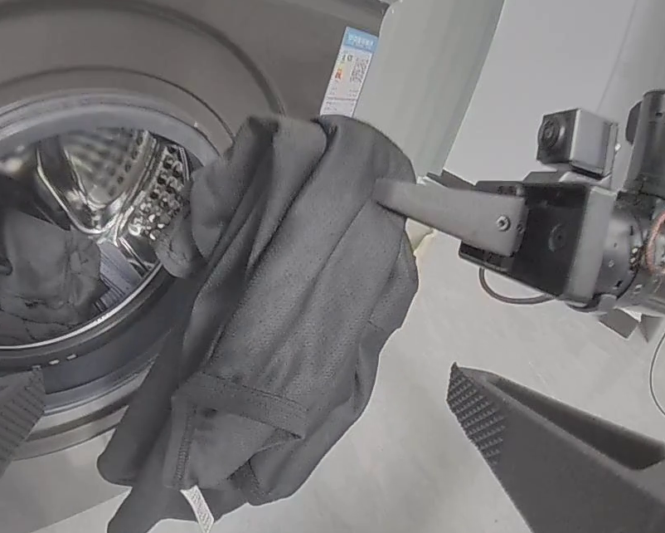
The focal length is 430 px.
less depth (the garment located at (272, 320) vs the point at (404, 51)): garment located at (272, 320)
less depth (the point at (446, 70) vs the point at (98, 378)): point at (98, 378)
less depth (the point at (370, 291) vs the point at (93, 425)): point at (370, 291)
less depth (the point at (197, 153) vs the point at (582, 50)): point at (197, 153)
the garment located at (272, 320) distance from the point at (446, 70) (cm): 205.3
